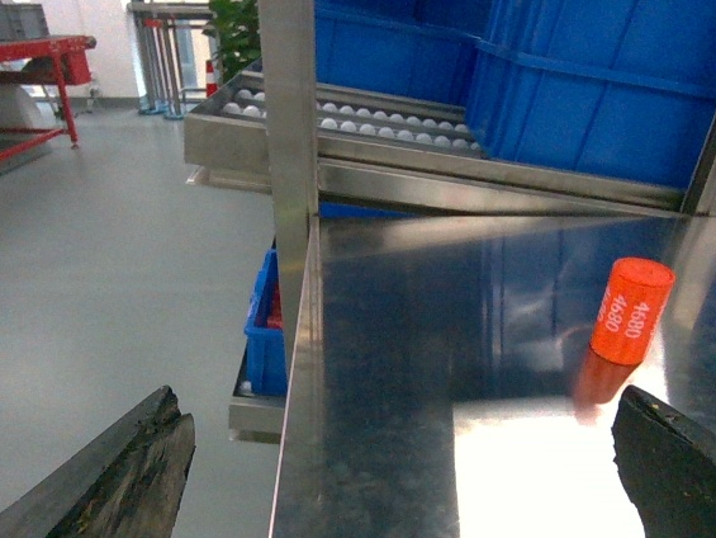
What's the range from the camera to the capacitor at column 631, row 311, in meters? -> About 0.42 m
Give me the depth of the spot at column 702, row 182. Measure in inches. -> About 30 in
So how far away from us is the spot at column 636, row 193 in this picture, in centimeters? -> About 80 cm
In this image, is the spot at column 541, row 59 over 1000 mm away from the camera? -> No
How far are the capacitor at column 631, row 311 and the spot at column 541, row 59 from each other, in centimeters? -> About 47 cm
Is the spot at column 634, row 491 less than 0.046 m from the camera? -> No
